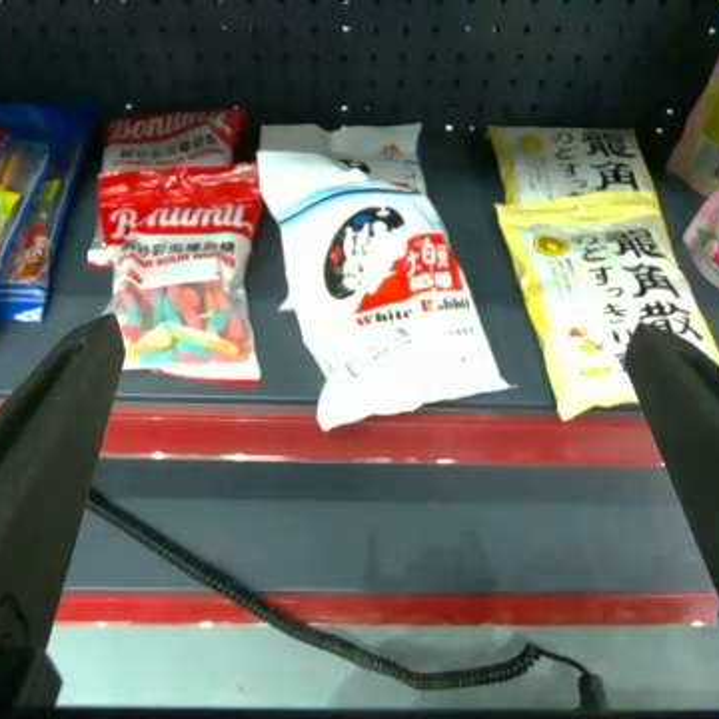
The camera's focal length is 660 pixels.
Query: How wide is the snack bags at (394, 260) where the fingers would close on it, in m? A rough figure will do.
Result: 0.12
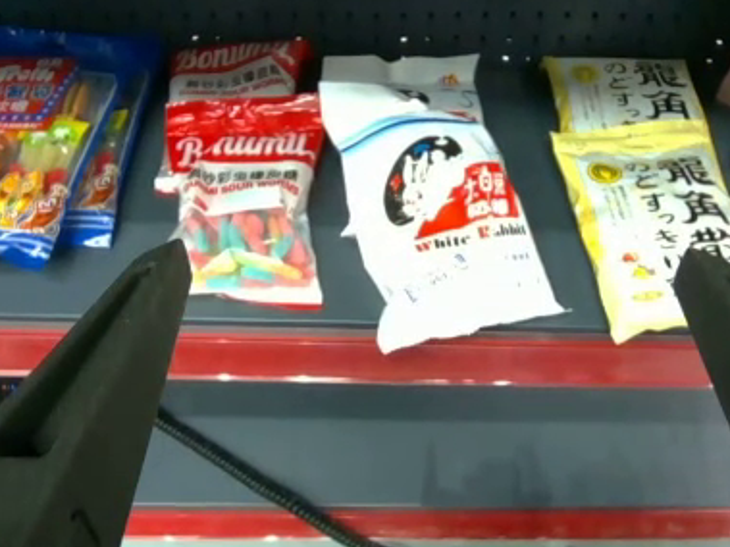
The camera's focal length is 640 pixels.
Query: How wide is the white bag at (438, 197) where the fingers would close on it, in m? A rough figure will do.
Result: 0.12
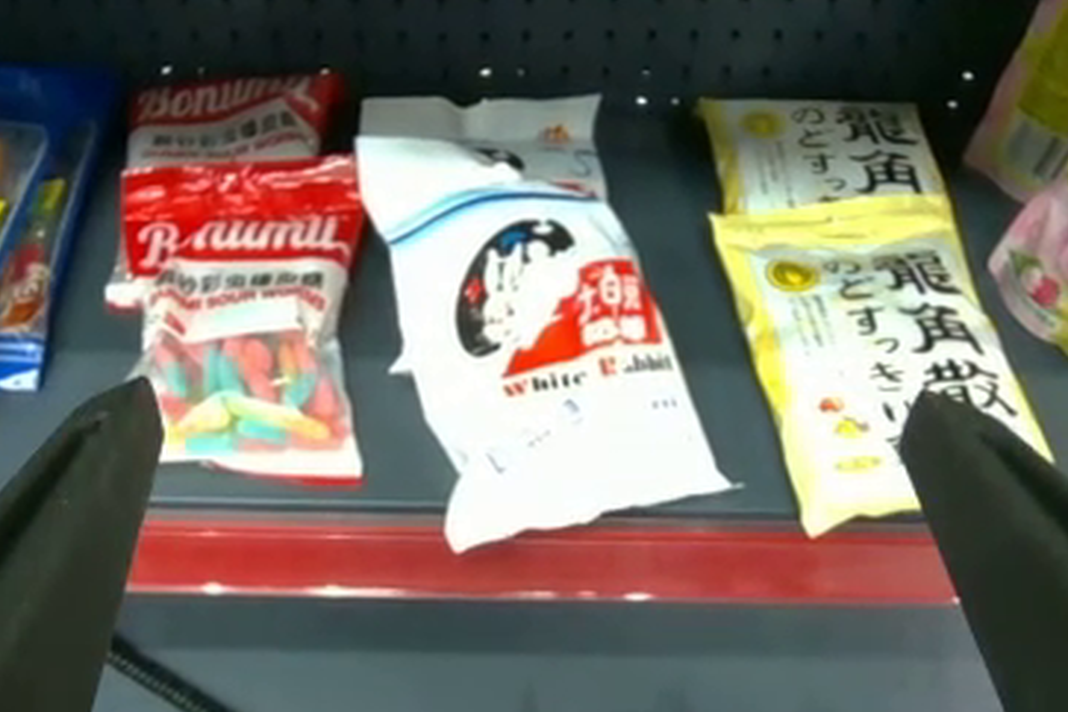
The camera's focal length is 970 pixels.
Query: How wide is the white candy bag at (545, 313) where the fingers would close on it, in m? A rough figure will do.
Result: 0.12
